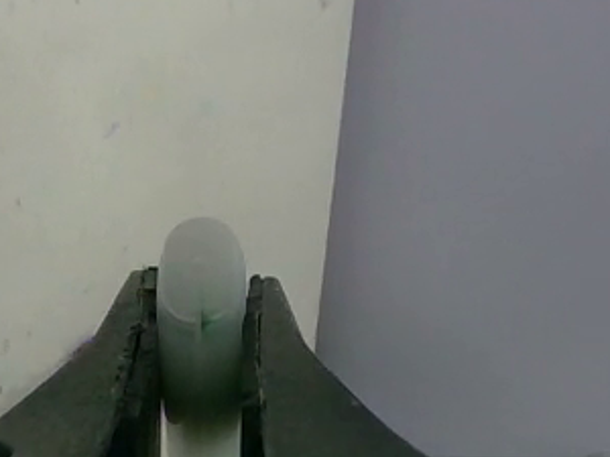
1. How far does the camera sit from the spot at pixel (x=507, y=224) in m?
0.778
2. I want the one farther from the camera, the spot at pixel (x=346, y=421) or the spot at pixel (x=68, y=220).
spot at pixel (x=68, y=220)
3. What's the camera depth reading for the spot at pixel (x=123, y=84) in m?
0.392
